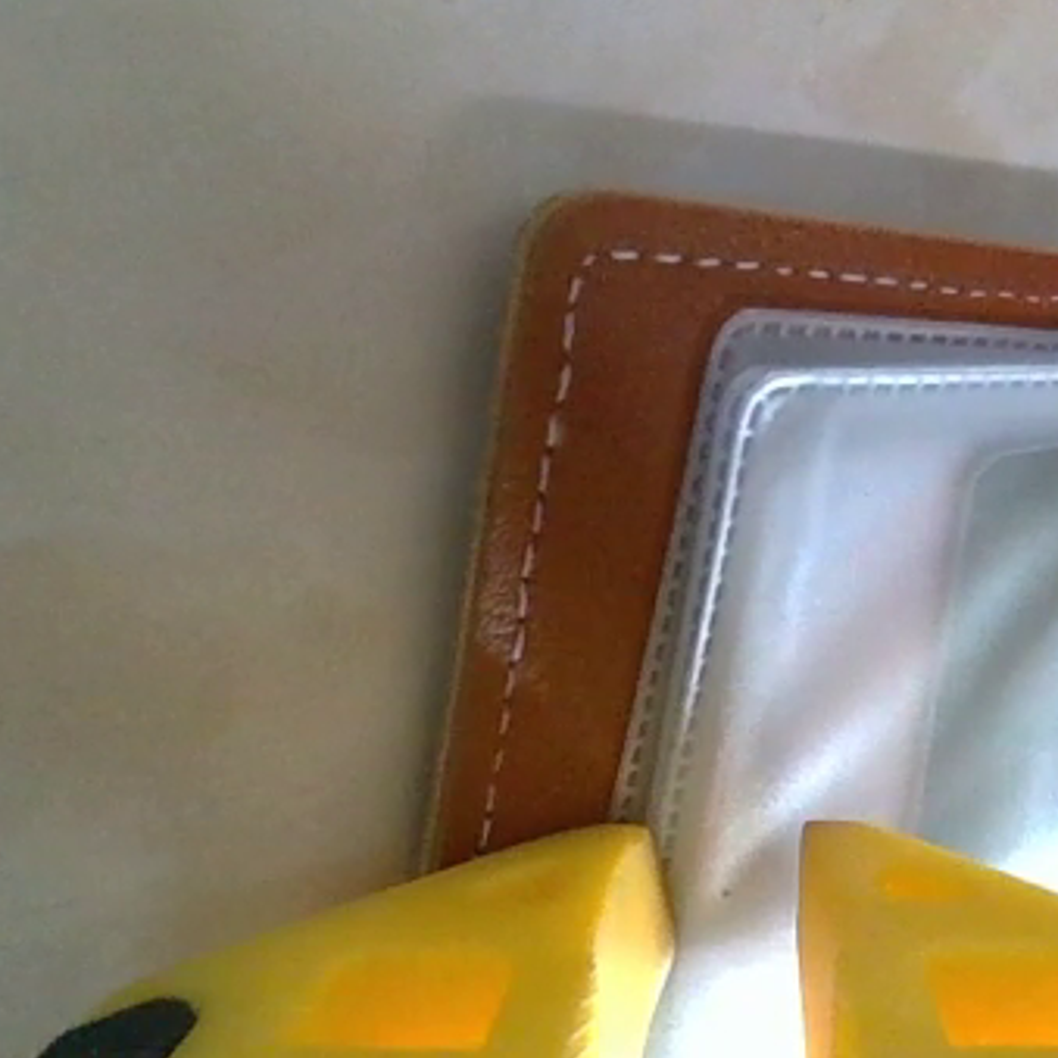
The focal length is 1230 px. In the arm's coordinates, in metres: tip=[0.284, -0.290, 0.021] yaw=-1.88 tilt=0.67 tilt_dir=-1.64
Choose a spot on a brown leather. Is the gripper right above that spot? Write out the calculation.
Brown leather: at (631, 282)
Going straight down, the gripper lands at: (714, 879)
Error right in the image ≈ -0.008 m
Error up in the image ≈ 0.047 m
Image right, in the arm's axes = (cos(yaw), sin(yaw)) = (cos(-1.88), sin(-1.88)) = (-0.304, -0.953)
Image up, in the arm's axes = (-sin(yaw), cos(yaw)) = (0.953, -0.304)
Move = error right × image right + error up × image up = -0.008 × (-0.304, -0.953) + 0.047 × (0.953, -0.304) = (0.047, -0.007) m
Goal = tip + move = (0.284, -0.290) + (0.047, -0.007) = (0.331, -0.297) m
Length of the move = √(0.047² + (-0.007)²) = 0.048 m
Lined up (within 0.02 m)? 0.048 ≥ 0.02, so no
